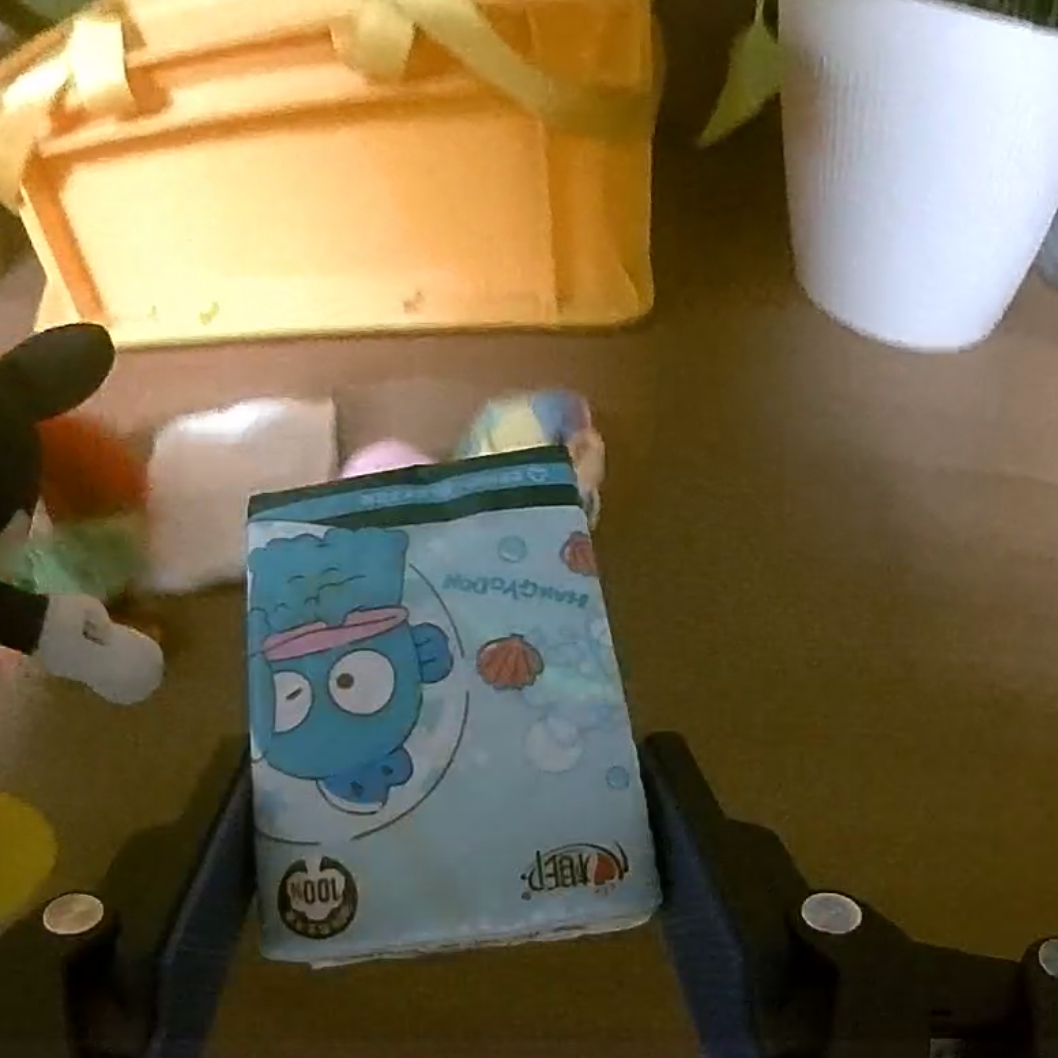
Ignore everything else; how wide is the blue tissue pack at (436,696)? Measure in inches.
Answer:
The blue tissue pack at (436,696): about 1.9 inches.
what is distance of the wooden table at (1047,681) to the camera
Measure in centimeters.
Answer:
21.2 centimeters from the camera.
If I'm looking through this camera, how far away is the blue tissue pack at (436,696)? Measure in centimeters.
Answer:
Looks like 10.4 centimeters.
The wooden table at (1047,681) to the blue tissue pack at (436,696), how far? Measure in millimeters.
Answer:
Around 219 millimeters.
